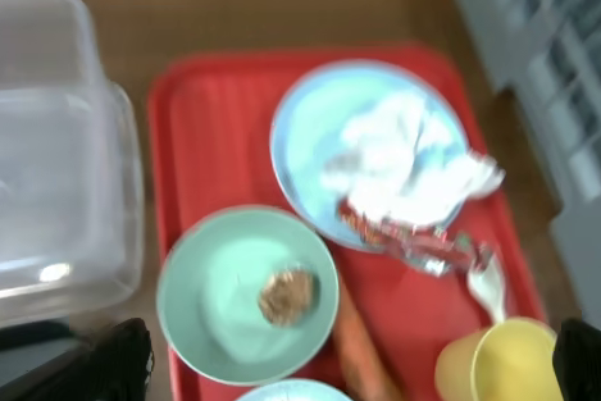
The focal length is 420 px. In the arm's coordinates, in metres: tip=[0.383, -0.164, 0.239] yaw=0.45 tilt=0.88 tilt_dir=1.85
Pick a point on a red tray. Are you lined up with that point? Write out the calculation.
Red tray: at (218, 94)
Going straight down, the gripper lands at: (290, 361)
Gap right in the picture ≈ -0.080 m
Gap up in the picture ≈ 0.227 m
Picture right, in the arm's axes = (cos(yaw), sin(yaw)) = (cos(0.45), sin(0.45)) = (0.900, 0.435)
Picture up, in the arm's axes = (-sin(yaw), cos(yaw)) = (-0.435, 0.900)
Move = gap right · picture right + gap up · picture up = -0.080 · (0.900, 0.435) + 0.227 · (-0.435, 0.900) = (-0.171, 0.170) m
Goal = tip + move = (0.383, -0.164) + (-0.171, 0.170) = (0.212, 0.006) m
Distance to move = √((-0.171)² + 0.170²) = 0.241 m
Lined up (within 0.02 m)? 0.241 ≥ 0.02, so no
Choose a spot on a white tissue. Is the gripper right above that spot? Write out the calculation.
White tissue: at (403, 190)
Going straight down, the gripper lands at: (290, 361)
Gap right in the picture ≈ 0.085 m
Gap up in the picture ≈ 0.135 m
Picture right, in the arm's axes = (cos(yaw), sin(yaw)) = (cos(0.45), sin(0.45)) = (0.900, 0.435)
Picture up, in the arm's axes = (-sin(yaw), cos(yaw)) = (-0.435, 0.900)
Move = gap right · picture right + gap up · picture up = 0.085 · (0.900, 0.435) + 0.135 · (-0.435, 0.900) = (0.018, 0.158) m
Goal = tip + move = (0.383, -0.164) + (0.018, 0.158) = (0.401, -0.006) m
Distance to move = √(0.018² + 0.158²) = 0.159 m
Lined up (within 0.02 m)? 0.159 ≥ 0.02, so no
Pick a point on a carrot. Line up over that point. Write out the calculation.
Carrot: at (374, 391)
Going straight down, the gripper lands at: (290, 361)
Gap right in the picture ≈ 0.060 m
Gap up in the picture ≈ -0.019 m
Picture right, in the arm's axes = (cos(yaw), sin(yaw)) = (cos(0.45), sin(0.45)) = (0.900, 0.435)
Picture up, in the arm's axes = (-sin(yaw), cos(yaw)) = (-0.435, 0.900)
Move = gap right · picture right + gap up · picture up = 0.060 · (0.900, 0.435) + (-0.019) · (-0.435, 0.900) = (0.062, 0.009) m
Goal = tip + move = (0.383, -0.164) + (0.062, 0.009) = (0.445, -0.155) m
Distance to move = √(0.062² + 0.009²) = 0.063 m
Lined up before the move (within 0.02 m)? 0.063 ≥ 0.02, so no
